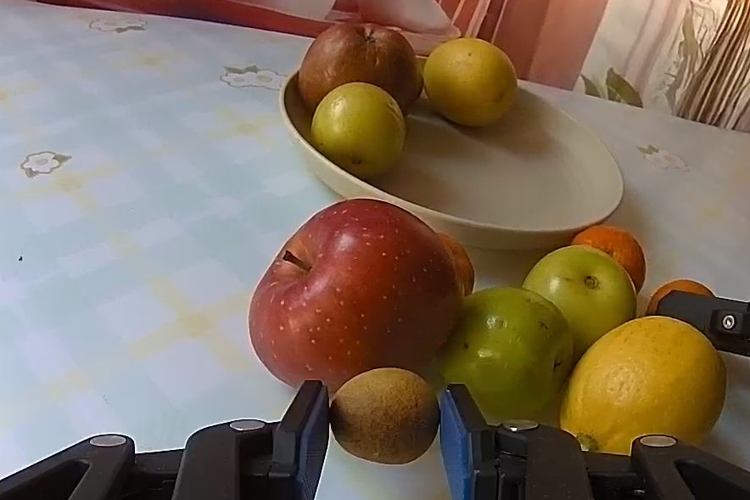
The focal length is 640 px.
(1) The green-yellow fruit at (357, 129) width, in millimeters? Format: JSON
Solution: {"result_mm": 48}
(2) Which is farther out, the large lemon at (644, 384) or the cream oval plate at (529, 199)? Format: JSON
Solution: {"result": "cream oval plate"}
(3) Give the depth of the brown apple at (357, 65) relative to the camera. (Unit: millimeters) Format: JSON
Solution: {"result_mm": 324}
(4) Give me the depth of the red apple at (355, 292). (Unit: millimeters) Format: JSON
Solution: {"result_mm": 180}
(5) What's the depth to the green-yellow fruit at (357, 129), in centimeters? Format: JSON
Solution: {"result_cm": 29.6}
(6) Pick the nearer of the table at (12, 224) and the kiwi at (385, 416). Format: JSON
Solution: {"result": "kiwi"}
